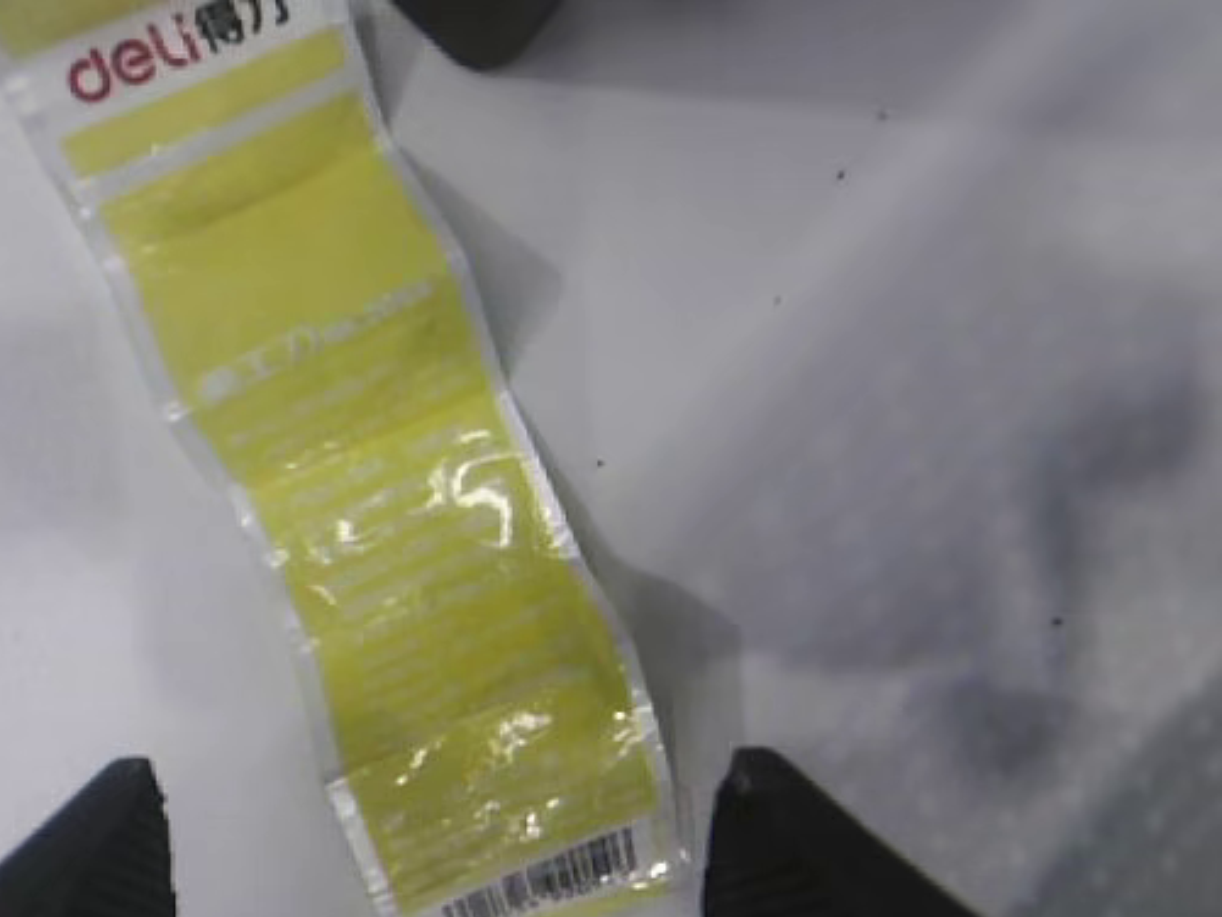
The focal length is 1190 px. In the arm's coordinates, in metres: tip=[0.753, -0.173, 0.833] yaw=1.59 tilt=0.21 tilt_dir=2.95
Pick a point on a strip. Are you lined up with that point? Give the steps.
Strip: pixel (396, 540)
Spot straight below the gripper: (419, 697)
Offset right in the image ≈ -0.003 m
Offset up in the image ≈ 0.018 m
Image right, in the arm's axes = (cos(yaw), sin(yaw)) = (cos(1.59), sin(1.59)) = (-0.019, 1.000)
Image up, in the arm's axes = (-sin(yaw), cos(yaw)) = (-1.000, -0.019)
Move = offset right × image right + offset up × image up = -0.003 × (-0.019, 1.000) + 0.018 × (-1.000, -0.019) = (-0.018, -0.003) m
New position = tip + move = (0.753, -0.173) + (-0.018, -0.003) = (0.735, -0.176) m
Distance to move = √((-0.018)² + (-0.003)²) = 0.018 m
Lined up (within 0.02 m)? 0.018 < 0.02, so yes
